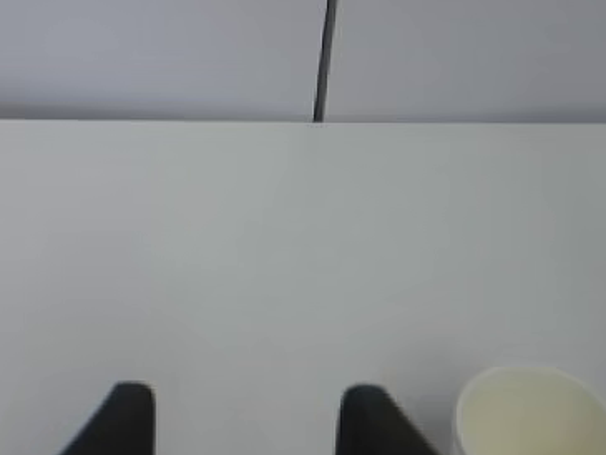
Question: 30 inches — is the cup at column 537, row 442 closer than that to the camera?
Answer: Yes.

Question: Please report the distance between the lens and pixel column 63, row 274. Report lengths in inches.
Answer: 20.3

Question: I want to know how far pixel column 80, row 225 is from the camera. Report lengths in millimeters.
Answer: 551

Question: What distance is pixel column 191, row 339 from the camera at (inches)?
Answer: 19.2

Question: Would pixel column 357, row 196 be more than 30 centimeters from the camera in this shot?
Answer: Yes.

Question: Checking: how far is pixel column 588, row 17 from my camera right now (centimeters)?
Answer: 63.9

